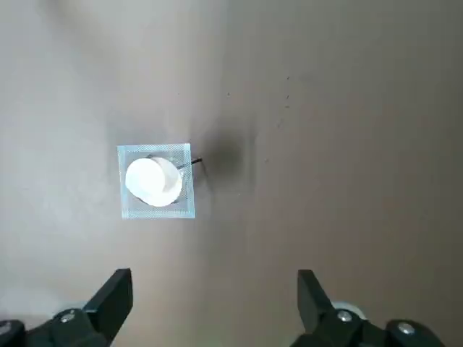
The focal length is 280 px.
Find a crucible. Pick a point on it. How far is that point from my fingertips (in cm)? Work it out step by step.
Where the fingertips would meet: at (217, 272), depth ≈ 15.6 cm
Crucible: at (154, 181), depth ≈ 45.1 cm
Ahead = object depth − fingertip depth = 45.1 − 15.6 = 29.5 cm
Right of the fingertips ≈ -11.7 cm
Down from the fingertips ≈ -4.3 cm
Distance = √(ahead² + right² + down²) = √(29.5² + (-11.7)² + (-4.3)²) = 32.0 cm
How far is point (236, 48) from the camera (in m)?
0.56
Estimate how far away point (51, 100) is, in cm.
59.9
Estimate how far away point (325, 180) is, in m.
0.58
